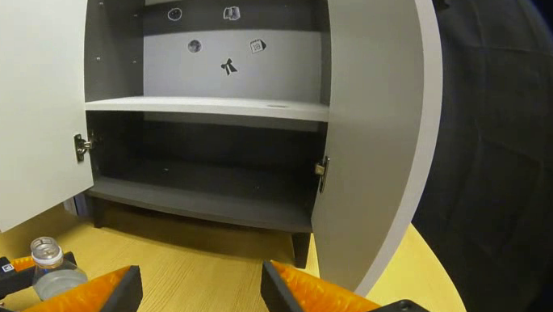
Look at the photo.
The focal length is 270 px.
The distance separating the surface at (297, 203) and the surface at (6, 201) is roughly fifty-six centimetres.
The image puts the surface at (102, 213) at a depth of fifty-two centimetres.
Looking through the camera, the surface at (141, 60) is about sixty centimetres away.
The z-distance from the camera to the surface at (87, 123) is forty-two centimetres.
